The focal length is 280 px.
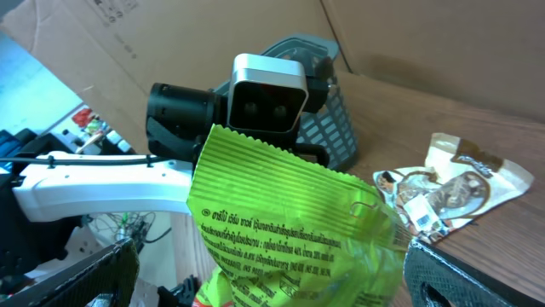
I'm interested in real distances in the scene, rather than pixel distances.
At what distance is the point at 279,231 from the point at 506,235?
451mm

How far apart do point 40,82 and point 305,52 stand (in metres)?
3.032

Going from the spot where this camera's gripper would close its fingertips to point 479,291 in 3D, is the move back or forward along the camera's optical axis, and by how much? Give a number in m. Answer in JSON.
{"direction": "back", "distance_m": 0.032}

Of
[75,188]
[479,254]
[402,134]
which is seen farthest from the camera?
[402,134]

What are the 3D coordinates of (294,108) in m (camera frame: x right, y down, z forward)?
(0.015, -0.028, 0.176)

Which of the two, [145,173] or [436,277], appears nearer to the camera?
[436,277]

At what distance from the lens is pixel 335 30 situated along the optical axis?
966mm

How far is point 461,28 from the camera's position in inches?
20.83

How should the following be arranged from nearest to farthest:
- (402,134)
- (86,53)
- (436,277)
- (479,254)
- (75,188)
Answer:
(436,277) → (75,188) → (479,254) → (402,134) → (86,53)

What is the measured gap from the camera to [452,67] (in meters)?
0.605

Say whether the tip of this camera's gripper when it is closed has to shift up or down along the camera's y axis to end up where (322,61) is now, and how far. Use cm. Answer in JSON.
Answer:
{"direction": "up", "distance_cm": 19.5}

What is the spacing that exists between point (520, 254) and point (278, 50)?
0.628 metres

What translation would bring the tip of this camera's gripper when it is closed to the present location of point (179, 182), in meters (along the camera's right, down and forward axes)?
(-0.091, -0.005, 0.182)

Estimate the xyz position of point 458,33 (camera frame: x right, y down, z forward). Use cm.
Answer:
(37.5, -23.5, 54.3)

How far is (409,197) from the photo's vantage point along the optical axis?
48.1 cm

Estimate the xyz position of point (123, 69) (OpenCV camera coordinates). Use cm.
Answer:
(-44.9, -25.3, 84.2)

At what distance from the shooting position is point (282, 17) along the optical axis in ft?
3.096

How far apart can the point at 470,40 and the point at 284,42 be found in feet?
1.316

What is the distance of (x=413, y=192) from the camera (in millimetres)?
483

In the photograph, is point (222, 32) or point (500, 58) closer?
point (500, 58)

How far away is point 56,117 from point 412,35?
10.765ft

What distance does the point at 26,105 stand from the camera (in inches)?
104.38

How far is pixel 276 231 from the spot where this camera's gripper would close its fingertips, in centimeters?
3.4

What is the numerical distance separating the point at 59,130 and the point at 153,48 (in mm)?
2587

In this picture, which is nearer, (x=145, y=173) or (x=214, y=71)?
(x=145, y=173)

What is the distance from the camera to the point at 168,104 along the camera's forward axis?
0.751ft

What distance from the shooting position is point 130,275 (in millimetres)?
90
